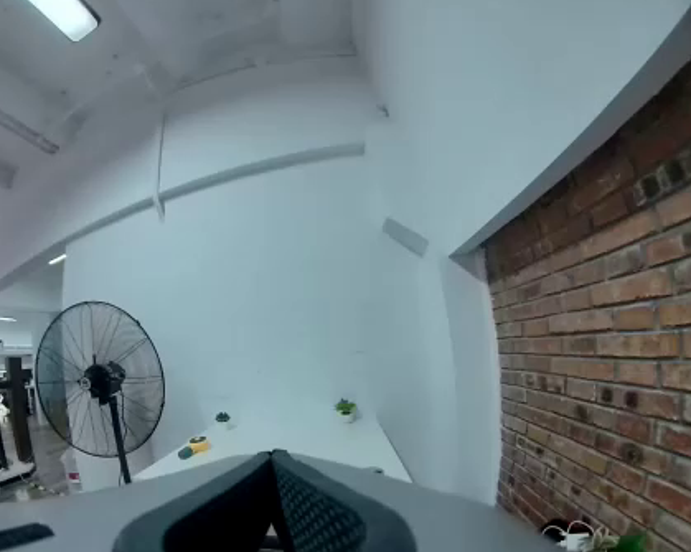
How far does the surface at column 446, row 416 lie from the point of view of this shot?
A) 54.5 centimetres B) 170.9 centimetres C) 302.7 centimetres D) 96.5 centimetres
D
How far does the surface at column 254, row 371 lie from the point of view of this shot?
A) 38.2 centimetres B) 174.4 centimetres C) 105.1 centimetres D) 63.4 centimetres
C
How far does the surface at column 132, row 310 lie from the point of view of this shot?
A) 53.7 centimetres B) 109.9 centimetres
B
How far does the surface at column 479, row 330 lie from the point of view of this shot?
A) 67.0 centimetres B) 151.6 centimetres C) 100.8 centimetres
C
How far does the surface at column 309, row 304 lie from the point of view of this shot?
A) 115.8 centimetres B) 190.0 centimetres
A
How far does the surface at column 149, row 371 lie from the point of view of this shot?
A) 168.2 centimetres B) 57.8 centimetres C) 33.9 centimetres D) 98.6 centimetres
D
